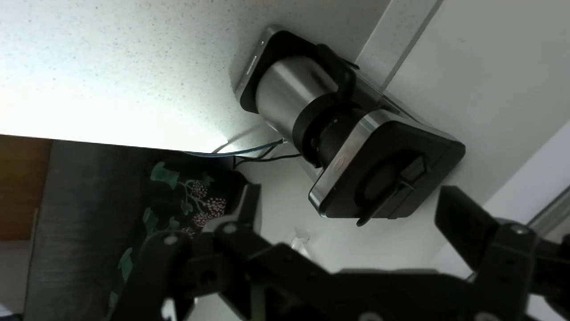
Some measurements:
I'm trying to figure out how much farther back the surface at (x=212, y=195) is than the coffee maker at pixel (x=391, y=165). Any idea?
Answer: Depth difference is 602 millimetres.
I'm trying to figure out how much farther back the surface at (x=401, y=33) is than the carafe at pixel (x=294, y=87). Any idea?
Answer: Depth difference is 118 millimetres.
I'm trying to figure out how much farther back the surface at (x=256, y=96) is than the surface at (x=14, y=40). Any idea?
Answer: Depth difference is 193 millimetres.
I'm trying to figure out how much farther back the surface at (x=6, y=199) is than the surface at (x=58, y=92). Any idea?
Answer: Depth difference is 1010 millimetres.
